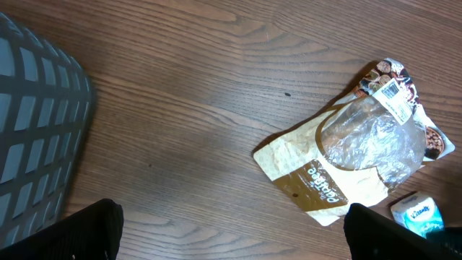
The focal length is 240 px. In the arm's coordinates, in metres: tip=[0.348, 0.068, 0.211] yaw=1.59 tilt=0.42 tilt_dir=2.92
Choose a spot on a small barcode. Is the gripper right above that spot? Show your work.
Small barcode: at (390, 90)
Spot straight below the gripper: (214, 147)
Offset right in the picture ≈ 0.216 m
Offset up in the picture ≈ 0.074 m
Picture right, in the arm's axes = (cos(yaw), sin(yaw)) = (cos(1.59), sin(1.59)) = (-0.019, 1.000)
Picture up, in the arm's axes = (-sin(yaw), cos(yaw)) = (-1.000, -0.019)
Move = offset right × picture right + offset up × picture up = 0.216 × (-0.019, 1.000) + 0.074 × (-1.000, -0.019) = (-0.078, 0.215) m
New position = tip + move = (0.348, 0.068) + (-0.078, 0.215) = (0.270, 0.283) m
Distance to move = √((-0.078)² + 0.215²) = 0.229 m
Lined up (within 0.02 m)? 0.229 ≥ 0.02, so no
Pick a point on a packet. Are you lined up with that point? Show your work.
Packet: at (337, 162)
Spot straight below the gripper: (214, 147)
Offset right in the picture ≈ 0.145 m
Offset up in the picture ≈ -0.014 m
Picture right, in the arm's axes = (cos(yaw), sin(yaw)) = (cos(1.59), sin(1.59)) = (-0.019, 1.000)
Picture up, in the arm's axes = (-sin(yaw), cos(yaw)) = (-1.000, -0.019)
Move = offset right × picture right + offset up × picture up = 0.145 × (-0.019, 1.000) + (-0.014) × (-1.000, -0.019) = (0.011, 0.145) m
New position = tip + move = (0.348, 0.068) + (0.011, 0.145) = (0.359, 0.213) m
Distance to move = √(0.011² + 0.145²) = 0.145 m
Lined up (within 0.02 m)? 0.145 ≥ 0.02, so no
